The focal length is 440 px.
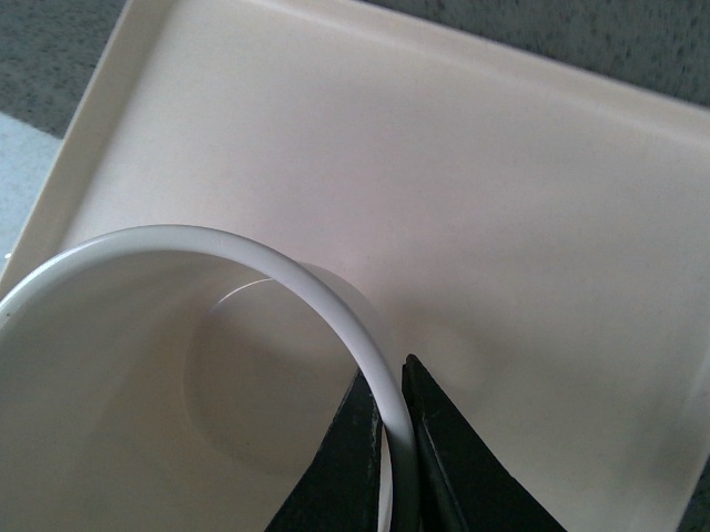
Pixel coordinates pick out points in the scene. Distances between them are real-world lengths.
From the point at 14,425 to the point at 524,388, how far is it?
16.5 centimetres

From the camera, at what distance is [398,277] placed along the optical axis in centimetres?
19.2

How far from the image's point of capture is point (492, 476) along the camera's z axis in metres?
0.07

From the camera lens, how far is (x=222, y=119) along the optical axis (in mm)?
215

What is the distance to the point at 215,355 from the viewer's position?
171 mm

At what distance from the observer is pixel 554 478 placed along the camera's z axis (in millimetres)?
172

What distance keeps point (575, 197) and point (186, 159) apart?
17.9 cm

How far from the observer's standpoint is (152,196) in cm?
21.6

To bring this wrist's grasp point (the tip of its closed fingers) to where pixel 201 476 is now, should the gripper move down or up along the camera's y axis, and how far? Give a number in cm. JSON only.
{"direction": "down", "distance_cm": 4.6}

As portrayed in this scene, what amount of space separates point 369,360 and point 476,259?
122 millimetres

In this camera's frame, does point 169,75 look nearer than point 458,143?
No

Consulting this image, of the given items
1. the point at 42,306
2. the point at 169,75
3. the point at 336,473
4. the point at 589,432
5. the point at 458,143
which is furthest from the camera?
the point at 169,75

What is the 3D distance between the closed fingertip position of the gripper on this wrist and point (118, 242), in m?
0.06

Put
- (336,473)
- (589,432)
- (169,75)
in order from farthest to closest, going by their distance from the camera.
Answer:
(169,75)
(589,432)
(336,473)

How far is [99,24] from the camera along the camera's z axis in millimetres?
236

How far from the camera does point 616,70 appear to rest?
187 millimetres

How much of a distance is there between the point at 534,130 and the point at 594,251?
5.7 centimetres

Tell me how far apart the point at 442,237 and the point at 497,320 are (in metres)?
0.04

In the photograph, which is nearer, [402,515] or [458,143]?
[402,515]

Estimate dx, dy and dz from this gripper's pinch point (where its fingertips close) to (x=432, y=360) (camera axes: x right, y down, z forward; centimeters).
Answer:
(2.4, 1.5, 8.4)

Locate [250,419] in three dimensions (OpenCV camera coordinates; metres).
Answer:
(-0.040, 0.057, 0.169)

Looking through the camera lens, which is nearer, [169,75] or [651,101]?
[651,101]

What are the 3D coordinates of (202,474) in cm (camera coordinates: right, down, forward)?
(-5.2, 6.9, 14.8)

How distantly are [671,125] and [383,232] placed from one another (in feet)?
0.41

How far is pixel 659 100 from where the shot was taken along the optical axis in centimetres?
17.4

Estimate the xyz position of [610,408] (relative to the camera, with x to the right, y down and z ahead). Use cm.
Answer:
(10.0, 5.4, 17.2)

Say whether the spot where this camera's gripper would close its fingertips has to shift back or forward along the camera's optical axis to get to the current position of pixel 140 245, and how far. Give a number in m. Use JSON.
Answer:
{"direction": "back", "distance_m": 0.020}
